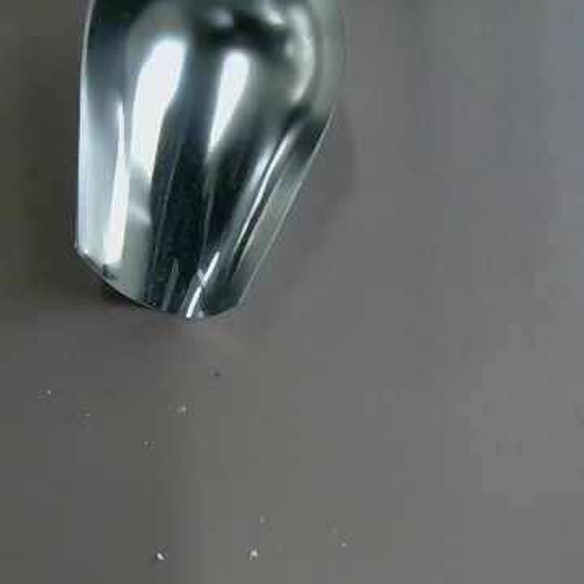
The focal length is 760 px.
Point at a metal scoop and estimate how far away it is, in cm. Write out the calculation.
Position in the image: (210, 94)
Edges: (79, 152), (313, 158)
Apparent size = sqrt((313 - 79)**2 + (158 - 152)**2) = 234 px
Physical size ~ 8.9 cm
Depth = focal length * physical size / apparent size = 760 * 8.9 / 234 = 28.9 cm
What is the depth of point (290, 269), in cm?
31.8
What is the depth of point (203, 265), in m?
0.302
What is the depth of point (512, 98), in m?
0.319
